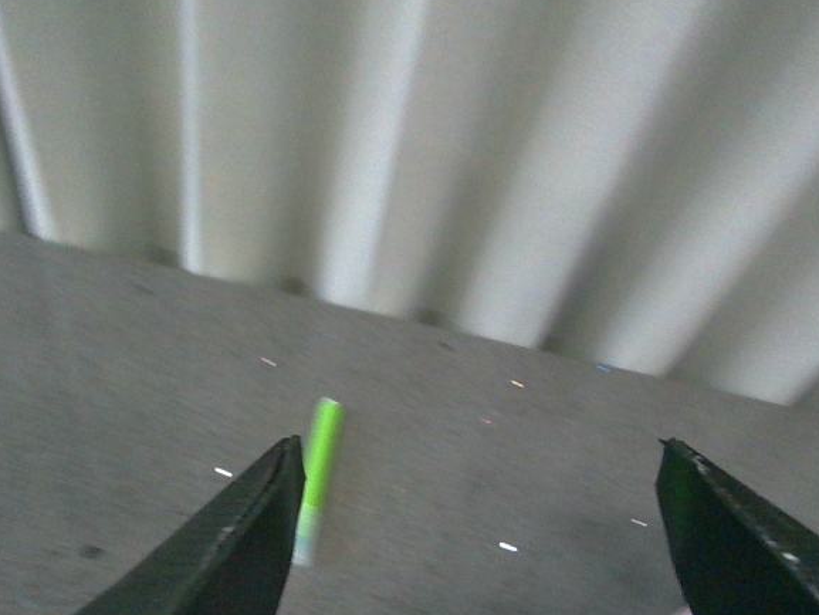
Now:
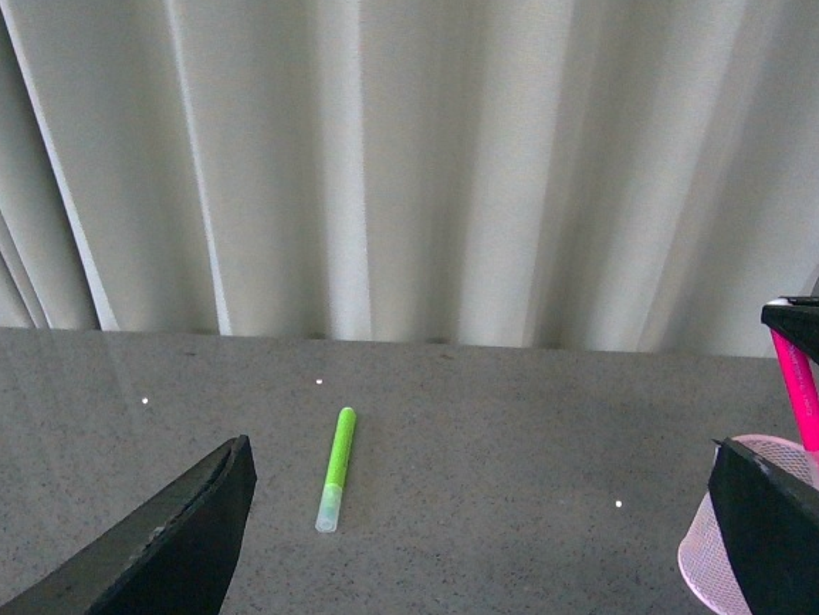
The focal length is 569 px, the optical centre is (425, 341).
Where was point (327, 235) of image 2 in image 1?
[334, 178]
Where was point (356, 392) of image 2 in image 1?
[341, 377]
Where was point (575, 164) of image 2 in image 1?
[644, 160]
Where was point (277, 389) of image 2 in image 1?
[248, 357]
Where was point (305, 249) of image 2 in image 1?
[304, 188]
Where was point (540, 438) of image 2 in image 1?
[540, 468]
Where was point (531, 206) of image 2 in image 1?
[585, 201]
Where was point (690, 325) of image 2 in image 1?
[703, 352]
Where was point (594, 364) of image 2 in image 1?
[601, 381]
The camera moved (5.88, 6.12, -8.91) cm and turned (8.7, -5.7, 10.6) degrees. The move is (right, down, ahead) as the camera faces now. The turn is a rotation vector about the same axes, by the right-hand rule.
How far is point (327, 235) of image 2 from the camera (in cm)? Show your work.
Same point in image 1: (334, 178)
Lens distortion: small
Corrected for the turn = (334, 178) rotated by (-8.7, 5.7, -10.6) degrees = (374, 283)
Disparity in y = 283 - 235 = 48 px
Pixels from centre = 283 - 341 = -58 px
Depth = (focal length * move down - pixels from centre * move ahead) / disparity = (569 * 6.12 - (-58) * (-8.91)) / 48 = (3482.28 - 516.78) / 48 = 2965.5 / 48 = 61.8 cm
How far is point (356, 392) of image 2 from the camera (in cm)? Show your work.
Same point in image 1: (341, 377)
Lens distortion: small
Corrected for the turn = (341, 377) rotated by (-8.7, 5.7, -10.6) degrees = (413, 474)
Disparity in y = 474 - 392 = 82 px
Pixels from centre = 474 - 341 = 133 px
Depth = (focal length * move down - pixels from centre * move ahead) / disparity = (569 * 6.12 - 133 * (-8.91)) / 82 = (3482.28 - (-1185.03)) / 82 = 4667.31 / 82 = 56.9 cm
